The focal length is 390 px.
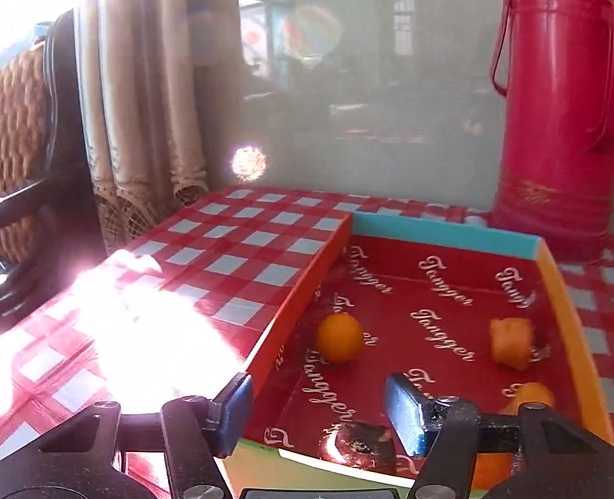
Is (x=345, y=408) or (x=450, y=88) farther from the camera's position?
(x=450, y=88)

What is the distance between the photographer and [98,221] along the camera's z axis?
68.2 centimetres

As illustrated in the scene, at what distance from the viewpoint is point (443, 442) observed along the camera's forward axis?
0.074 m

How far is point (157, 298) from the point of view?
327 mm

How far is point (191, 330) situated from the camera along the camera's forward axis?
284 mm

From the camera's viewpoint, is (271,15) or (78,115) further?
(78,115)

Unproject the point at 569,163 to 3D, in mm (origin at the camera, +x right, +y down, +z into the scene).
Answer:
(257, -91, 322)

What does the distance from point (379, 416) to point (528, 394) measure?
84mm

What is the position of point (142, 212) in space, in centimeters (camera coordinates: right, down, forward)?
(-25.9, -6.2, 58.6)

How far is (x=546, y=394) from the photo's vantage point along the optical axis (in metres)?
0.169

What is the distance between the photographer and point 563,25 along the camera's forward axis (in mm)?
267

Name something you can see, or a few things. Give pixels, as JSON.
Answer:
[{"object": "orange fruit", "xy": [495, 468]}]

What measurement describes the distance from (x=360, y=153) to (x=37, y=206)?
0.537 m

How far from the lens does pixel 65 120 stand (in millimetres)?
604

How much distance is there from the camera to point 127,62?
0.502 meters

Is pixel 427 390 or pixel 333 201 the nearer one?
pixel 427 390

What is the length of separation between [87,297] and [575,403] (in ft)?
1.274

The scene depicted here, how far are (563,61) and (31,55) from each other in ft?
2.874
